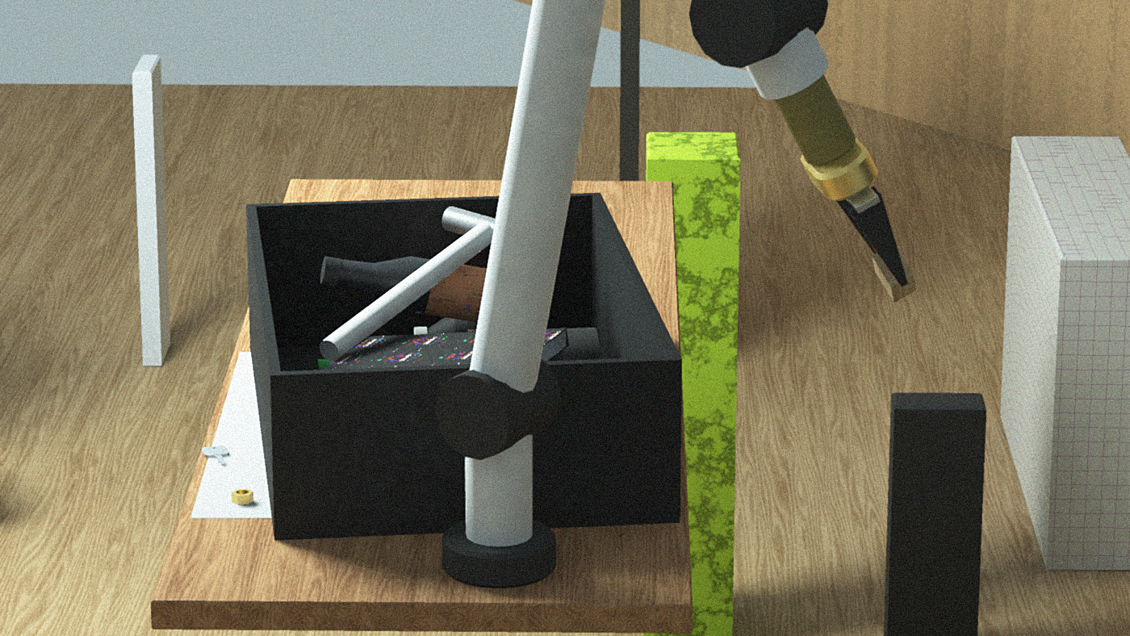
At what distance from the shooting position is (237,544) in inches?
136.38

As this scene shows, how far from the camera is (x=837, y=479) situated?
227.63 inches

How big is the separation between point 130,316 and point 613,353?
2.835m

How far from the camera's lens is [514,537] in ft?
11.043

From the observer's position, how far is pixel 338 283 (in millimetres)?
3884

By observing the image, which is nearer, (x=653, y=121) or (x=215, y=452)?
(x=215, y=452)

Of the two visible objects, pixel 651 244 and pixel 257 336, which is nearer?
pixel 257 336

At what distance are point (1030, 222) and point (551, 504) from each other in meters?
2.294

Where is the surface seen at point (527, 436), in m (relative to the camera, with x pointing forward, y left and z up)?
(3.347, 0.035, -0.111)

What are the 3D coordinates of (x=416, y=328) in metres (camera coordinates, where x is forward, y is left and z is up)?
(3.957, 0.164, -0.011)

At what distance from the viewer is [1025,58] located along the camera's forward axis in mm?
7635

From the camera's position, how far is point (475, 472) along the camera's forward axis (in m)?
3.350

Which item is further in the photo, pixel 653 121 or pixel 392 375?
pixel 653 121

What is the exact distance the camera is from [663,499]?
3.511 meters

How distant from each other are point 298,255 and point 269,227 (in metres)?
0.046

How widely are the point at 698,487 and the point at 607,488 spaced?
1562 mm

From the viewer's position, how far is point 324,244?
400.3 cm

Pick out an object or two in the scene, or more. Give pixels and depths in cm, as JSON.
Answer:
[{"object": "nut", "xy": [242, 496], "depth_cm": 356.2}, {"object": "key", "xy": [216, 453], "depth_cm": 369.9}]
